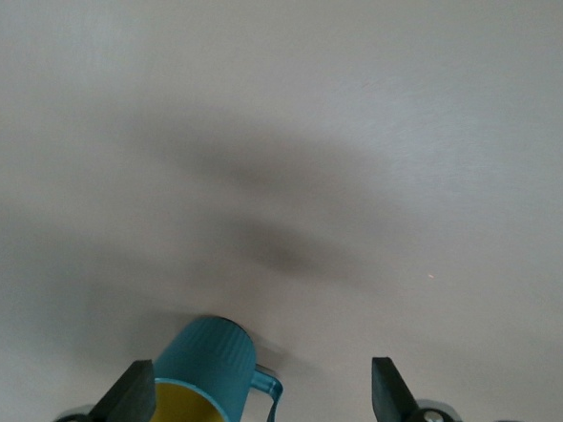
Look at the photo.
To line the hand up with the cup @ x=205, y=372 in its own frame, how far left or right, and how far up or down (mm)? 44 mm left; 46 mm down
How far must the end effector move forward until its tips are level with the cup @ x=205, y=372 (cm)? 8.2 cm
